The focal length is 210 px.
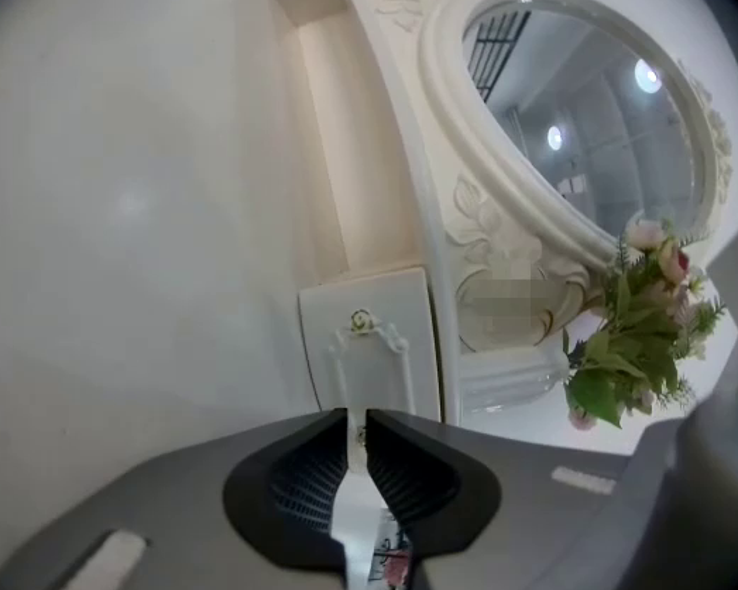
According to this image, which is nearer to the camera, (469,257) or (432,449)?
(432,449)

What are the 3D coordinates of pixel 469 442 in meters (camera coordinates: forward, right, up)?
(0.062, 0.036, -0.052)

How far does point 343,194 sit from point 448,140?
132mm

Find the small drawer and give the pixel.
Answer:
(405, 349)

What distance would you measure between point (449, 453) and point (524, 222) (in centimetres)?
24.5

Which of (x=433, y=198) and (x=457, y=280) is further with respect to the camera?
(x=457, y=280)

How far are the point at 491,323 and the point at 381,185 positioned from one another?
205 mm

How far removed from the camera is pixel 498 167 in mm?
193

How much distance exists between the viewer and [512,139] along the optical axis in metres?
0.20

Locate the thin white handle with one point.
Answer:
(356, 498)

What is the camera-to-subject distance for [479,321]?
241 millimetres

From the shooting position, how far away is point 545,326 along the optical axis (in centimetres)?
22.8

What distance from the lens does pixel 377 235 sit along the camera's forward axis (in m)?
0.24

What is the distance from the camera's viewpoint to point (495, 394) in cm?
17.7

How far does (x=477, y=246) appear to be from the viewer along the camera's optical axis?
224 millimetres

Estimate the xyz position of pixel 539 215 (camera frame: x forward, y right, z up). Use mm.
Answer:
(193, 184, 88)

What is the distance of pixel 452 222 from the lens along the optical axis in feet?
0.74

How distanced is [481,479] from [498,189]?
0.25 meters

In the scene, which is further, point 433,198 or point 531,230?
point 531,230
